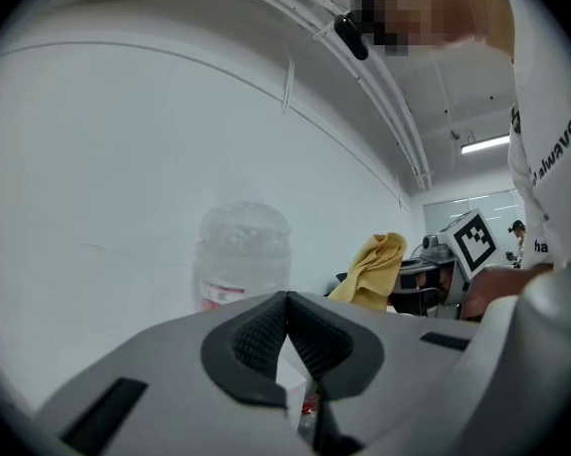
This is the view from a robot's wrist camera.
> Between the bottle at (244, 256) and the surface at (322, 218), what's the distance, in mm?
617
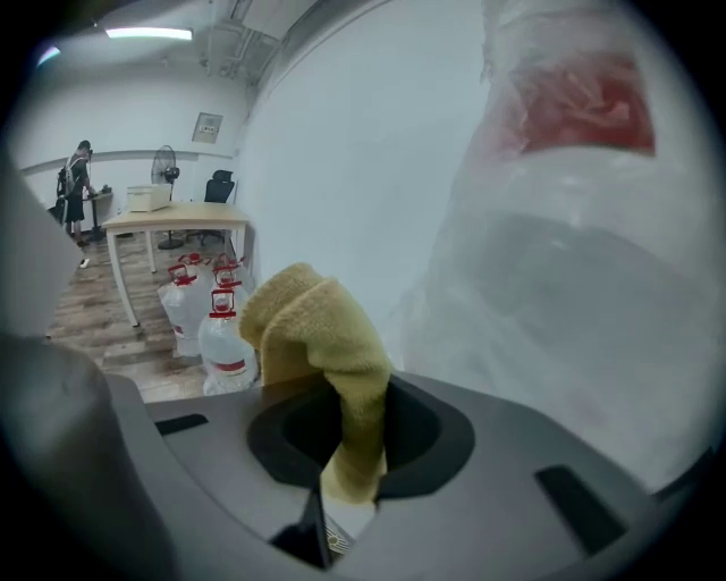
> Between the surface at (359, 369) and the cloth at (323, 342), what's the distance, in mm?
22
